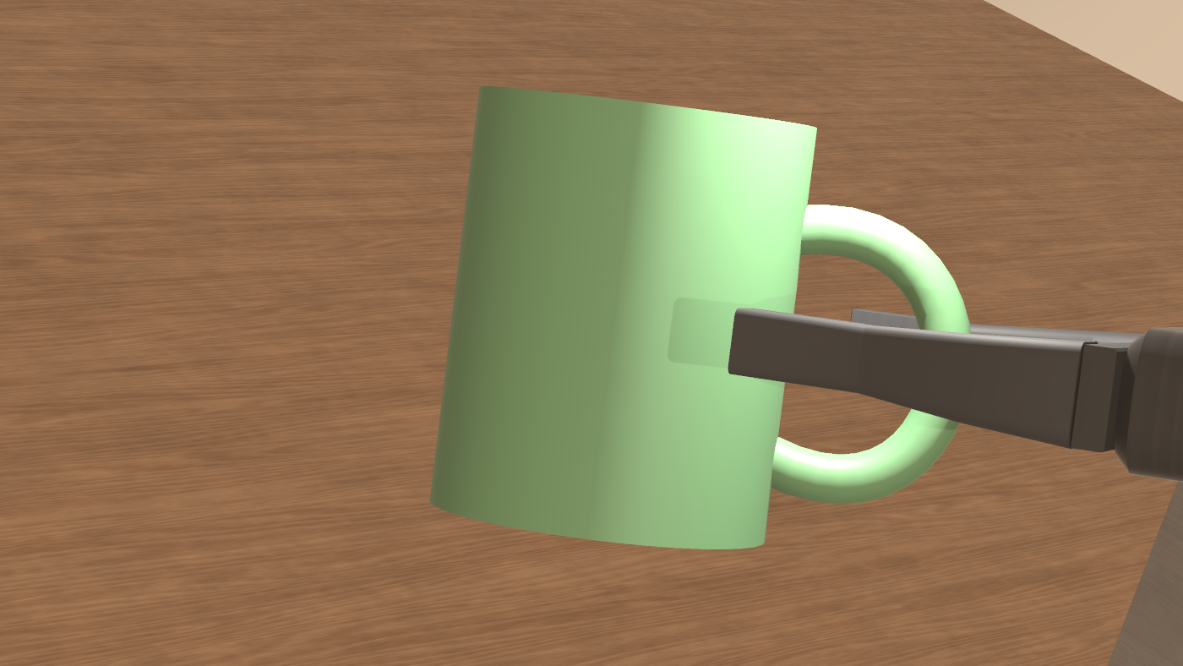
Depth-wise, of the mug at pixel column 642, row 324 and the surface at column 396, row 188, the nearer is the mug at pixel column 642, row 324.
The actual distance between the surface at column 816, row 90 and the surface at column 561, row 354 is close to 4.2 m.
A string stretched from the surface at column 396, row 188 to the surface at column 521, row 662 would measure 1.2 m.
